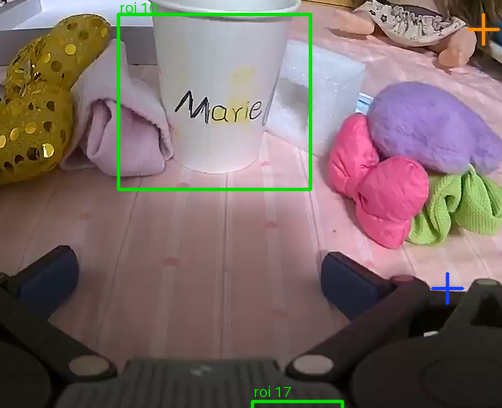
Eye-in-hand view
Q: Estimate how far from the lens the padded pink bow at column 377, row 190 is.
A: 0.16 meters.
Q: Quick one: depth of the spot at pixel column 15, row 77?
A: 0.18 meters.
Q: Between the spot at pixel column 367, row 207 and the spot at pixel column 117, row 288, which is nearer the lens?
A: The spot at pixel column 117, row 288.
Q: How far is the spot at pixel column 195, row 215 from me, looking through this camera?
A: 0.18 meters.
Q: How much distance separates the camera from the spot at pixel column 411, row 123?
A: 0.15 meters.
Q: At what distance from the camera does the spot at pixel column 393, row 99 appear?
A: 0.16 meters.
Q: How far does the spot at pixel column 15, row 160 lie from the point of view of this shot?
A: 0.14 meters.
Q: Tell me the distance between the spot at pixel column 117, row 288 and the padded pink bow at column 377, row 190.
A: 0.11 meters.
